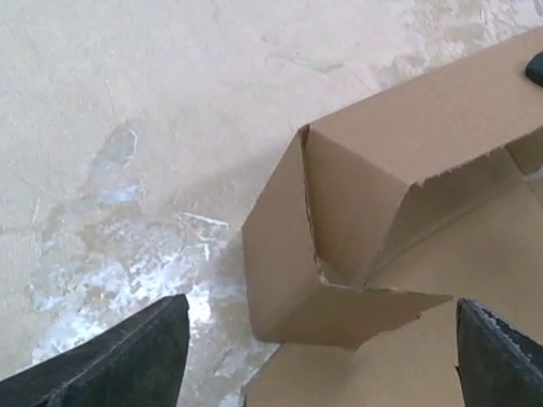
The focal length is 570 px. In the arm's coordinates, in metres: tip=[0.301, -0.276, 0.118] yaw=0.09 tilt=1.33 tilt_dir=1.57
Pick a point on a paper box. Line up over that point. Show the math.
Paper box: pixel (432, 165)
Where the gripper would land: (240, 386)
Error right in the image ≈ 0.036 m
Error up in the image ≈ 0.052 m
Image right, in the arm's axes = (cos(yaw), sin(yaw)) = (cos(0.09), sin(0.09)) = (0.996, 0.090)
Image up, in the arm's axes = (-sin(yaw), cos(yaw)) = (-0.090, 0.996)
Move = error right × image right + error up × image up = 0.036 × (0.996, 0.090) + 0.052 × (-0.090, 0.996) = (0.031, 0.055) m
New position = tip + move = (0.301, -0.276) + (0.031, 0.055) = (0.332, -0.221) m
Distance to move = √(0.031² + 0.055²) = 0.063 m
Lined up already (within 0.02 m)? 0.063 ≥ 0.02, so no
